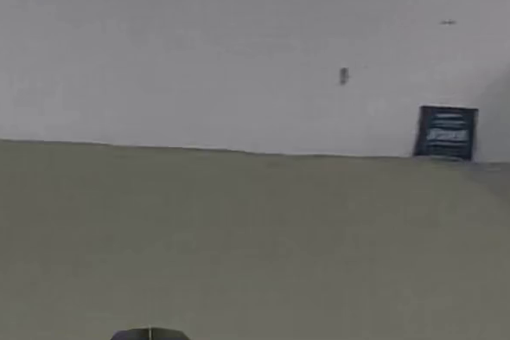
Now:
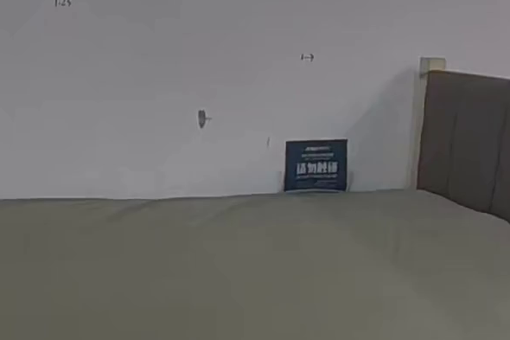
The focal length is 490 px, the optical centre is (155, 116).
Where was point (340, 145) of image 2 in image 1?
[470, 114]
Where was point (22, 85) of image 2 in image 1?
[163, 31]
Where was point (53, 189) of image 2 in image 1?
[187, 140]
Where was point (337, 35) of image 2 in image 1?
[475, 3]
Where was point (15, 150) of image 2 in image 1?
[151, 98]
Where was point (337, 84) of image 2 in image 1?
[472, 53]
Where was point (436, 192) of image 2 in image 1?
out of view
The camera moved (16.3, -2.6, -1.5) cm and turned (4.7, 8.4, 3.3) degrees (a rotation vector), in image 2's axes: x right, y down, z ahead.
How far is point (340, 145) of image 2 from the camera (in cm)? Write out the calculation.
Same point in image 1: (470, 114)
Lens distortion: too large to triangulate
Depth ≈ 124.1 cm
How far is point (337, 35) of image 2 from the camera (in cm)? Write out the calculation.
Same point in image 1: (475, 3)
Lens distortion: too large to triangulate
Depth ≈ 119.9 cm
